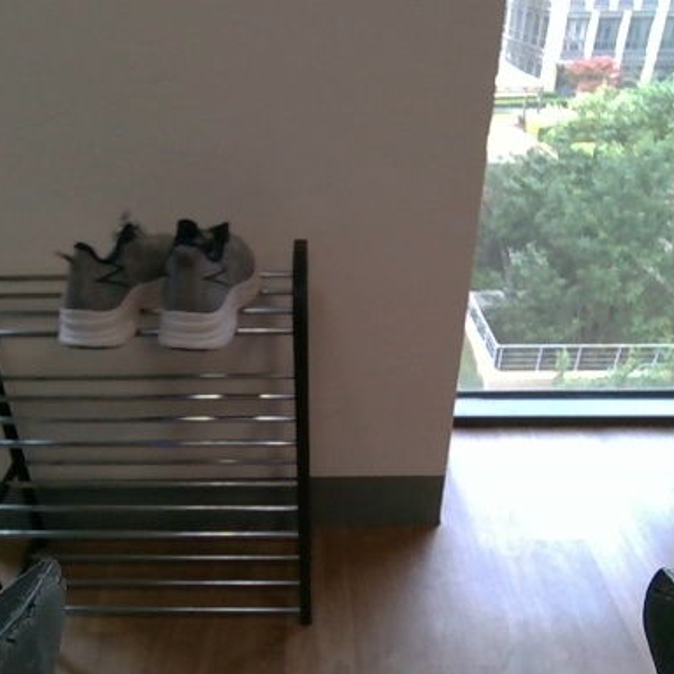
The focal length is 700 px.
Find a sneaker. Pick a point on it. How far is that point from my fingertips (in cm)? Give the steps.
Where the fingertips would meet: at (353, 586), depth ≈ 10.0 cm
Sneaker: at (211, 267), depth ≈ 76.4 cm
Forward = object depth − fingertip depth = 76.4 − 10.0 = 66.4 cm
Right of the fingertips ≈ -10.3 cm
Down from the fingertips ≈ -20.0 cm
Distance = √(forward² + right² + down²) = √(66.4² + (-10.3)² + (-20.0)²) = 70.1 cm
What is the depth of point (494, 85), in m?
0.783
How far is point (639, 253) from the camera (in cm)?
140.5
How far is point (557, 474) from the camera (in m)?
1.359
